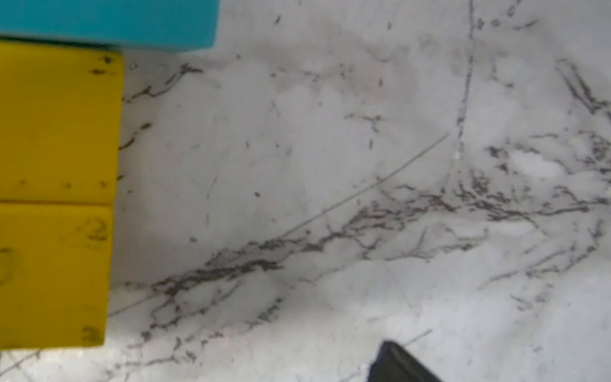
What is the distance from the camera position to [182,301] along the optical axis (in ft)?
0.36

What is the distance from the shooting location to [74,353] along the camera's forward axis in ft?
0.33

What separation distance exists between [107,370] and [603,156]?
15.5 cm

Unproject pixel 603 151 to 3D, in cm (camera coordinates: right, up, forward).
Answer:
(8.4, 1.3, 16.2)

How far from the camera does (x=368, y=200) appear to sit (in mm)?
128

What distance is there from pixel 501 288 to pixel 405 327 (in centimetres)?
3.3

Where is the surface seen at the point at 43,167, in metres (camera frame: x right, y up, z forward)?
(-0.049, 0.003, 0.072)

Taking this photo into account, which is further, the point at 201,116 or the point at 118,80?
the point at 201,116

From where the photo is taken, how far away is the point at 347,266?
0.427ft

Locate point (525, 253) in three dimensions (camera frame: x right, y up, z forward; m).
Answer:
(0.061, -0.015, 0.158)

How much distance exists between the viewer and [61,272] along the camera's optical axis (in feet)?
0.26

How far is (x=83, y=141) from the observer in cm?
7.5

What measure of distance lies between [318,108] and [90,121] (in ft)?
0.19

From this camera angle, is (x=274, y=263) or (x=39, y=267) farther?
(x=274, y=263)

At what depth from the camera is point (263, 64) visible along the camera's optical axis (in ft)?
0.34

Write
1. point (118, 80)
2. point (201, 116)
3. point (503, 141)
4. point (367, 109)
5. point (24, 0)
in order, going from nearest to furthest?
point (24, 0) < point (118, 80) < point (201, 116) < point (367, 109) < point (503, 141)

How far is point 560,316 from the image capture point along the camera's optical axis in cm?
17.1

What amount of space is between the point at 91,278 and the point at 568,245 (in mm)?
144

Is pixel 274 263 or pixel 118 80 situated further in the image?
pixel 274 263

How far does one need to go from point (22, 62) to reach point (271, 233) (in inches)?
2.86

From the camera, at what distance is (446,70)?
0.13 m

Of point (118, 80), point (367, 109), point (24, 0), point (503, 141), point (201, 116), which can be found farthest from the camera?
point (503, 141)
